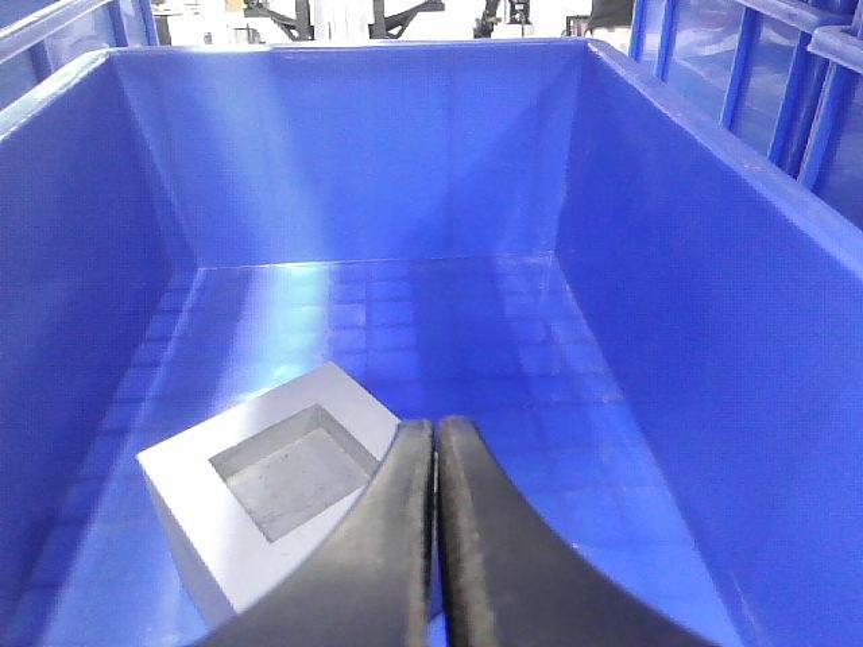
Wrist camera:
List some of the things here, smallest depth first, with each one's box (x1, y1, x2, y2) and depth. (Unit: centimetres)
1. white box: [138, 363, 399, 627], 26.4 cm
2. blue plastic bin: [0, 40, 863, 647], 35.8 cm
3. blue plastic bin: [801, 12, 863, 228], 50.5 cm
4. blue plastic bin: [631, 0, 856, 177], 64.8 cm

